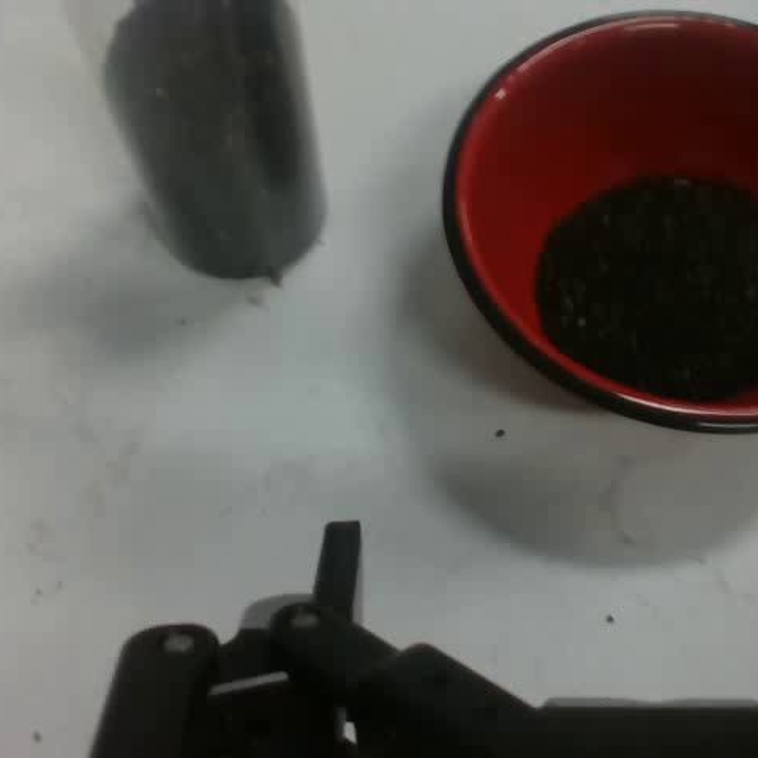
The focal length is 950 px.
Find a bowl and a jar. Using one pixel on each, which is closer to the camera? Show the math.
Bowl: pixel (689, 213), depth ≈ 34.8 cm
Jar: pixel (221, 133), depth ≈ 28.4 cm
Compare the depths: 28.4 < 34.8
Answer: jar
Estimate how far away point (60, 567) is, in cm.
31.0
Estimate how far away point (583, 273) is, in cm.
34.3
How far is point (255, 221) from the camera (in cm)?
32.3
